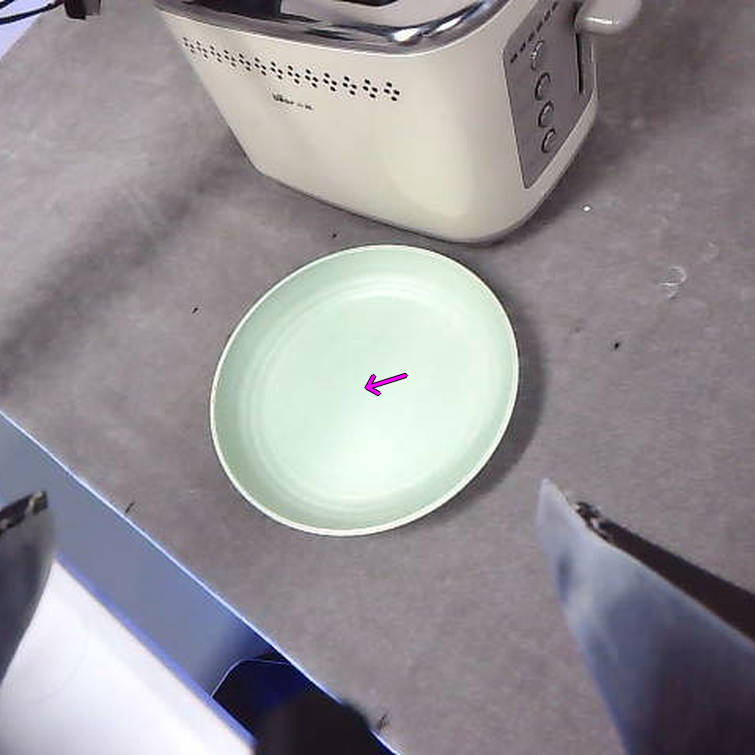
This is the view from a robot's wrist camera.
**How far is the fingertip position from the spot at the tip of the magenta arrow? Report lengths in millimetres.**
325 mm

